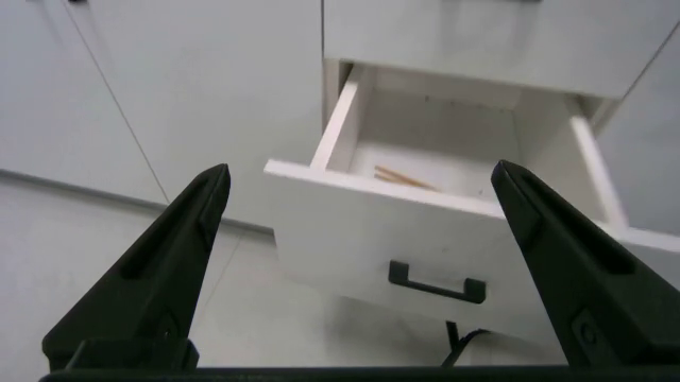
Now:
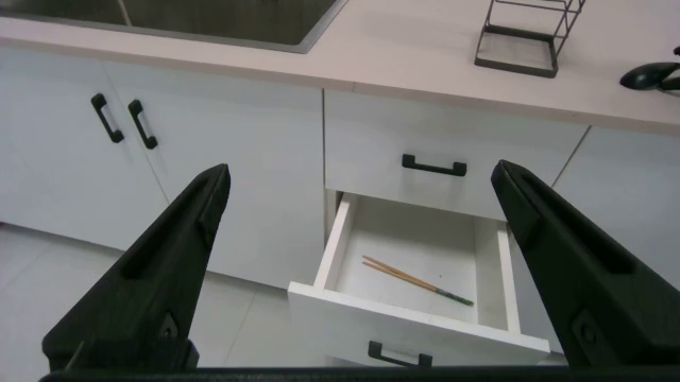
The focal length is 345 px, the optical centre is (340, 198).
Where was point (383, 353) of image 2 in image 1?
[410, 278]
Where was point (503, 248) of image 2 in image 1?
[582, 133]
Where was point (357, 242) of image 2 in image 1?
[368, 152]
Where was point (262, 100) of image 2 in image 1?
out of view
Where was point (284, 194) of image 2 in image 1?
[268, 71]
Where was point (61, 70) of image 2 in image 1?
out of view
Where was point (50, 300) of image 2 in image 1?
out of view
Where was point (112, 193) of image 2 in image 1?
[48, 95]
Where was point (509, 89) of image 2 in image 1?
out of view
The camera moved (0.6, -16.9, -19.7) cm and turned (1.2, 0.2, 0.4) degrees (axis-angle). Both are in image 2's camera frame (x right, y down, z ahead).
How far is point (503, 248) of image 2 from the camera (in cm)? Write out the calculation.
Same point in image 1: (582, 133)
Lens distortion: small
Corrected for the turn = (582, 133) rotated by (-1.2, -0.2, -0.4) degrees = (579, 139)
Shift in y = 139 - 248 = -109 px
Pixels from centre = 139 - 198 = -59 px
Depth = (focal length * move down - pixels from centre * move ahead) / shift = (345 * (-16.9) - (-59) * (-19.7)) / (-109) = (-5830.5 - 1162.3) / (-109) = -6992.8 / (-109) = 64.2 cm
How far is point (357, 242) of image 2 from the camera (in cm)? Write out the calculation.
Same point in image 1: (368, 152)
Lens distortion: small
Corrected for the turn = (368, 152) rotated by (-1.2, -0.2, -0.4) degrees = (366, 159)
Shift in y = 159 - 242 = -83 px
Pixels from centre = 159 - 198 = -39 px
Depth = (focal length * move down - pixels from centre * move ahead) / shift = (345 * (-16.9) - (-39) * (-19.7)) / (-83) = (-5830.5 - 768.3) / (-83) = -6598.8 / (-83) = 79.5 cm
